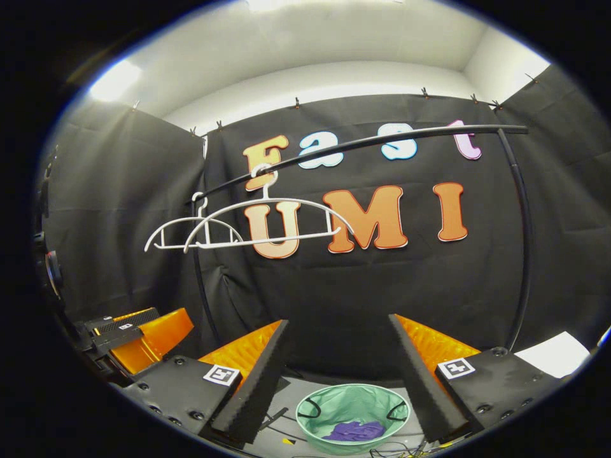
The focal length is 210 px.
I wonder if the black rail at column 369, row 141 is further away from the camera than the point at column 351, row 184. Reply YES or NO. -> NO.
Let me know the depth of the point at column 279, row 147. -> Around 104.5 cm.
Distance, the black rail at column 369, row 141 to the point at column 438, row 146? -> Around 78.6 cm.
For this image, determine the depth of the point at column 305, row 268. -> Around 99.6 cm.
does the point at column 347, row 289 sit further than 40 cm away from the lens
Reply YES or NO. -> YES.
